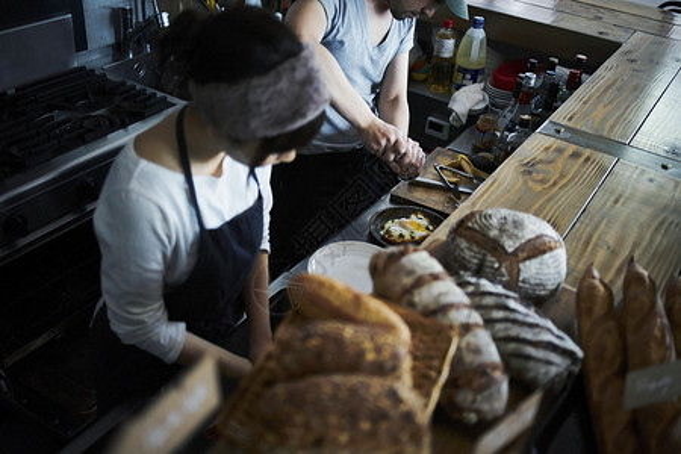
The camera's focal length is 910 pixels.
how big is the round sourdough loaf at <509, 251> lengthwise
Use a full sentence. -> Physically, the round sourdough loaf at <509, 251> is about 0.20 meters in length.
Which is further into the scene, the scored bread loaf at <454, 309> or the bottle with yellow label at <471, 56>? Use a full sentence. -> Of the scored bread loaf at <454, 309> and the bottle with yellow label at <471, 56>, the camera is farther from the bottle with yellow label.
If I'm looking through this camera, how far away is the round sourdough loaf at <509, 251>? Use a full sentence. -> The round sourdough loaf at <509, 251> has a depth from the camera of 1.47 meters.
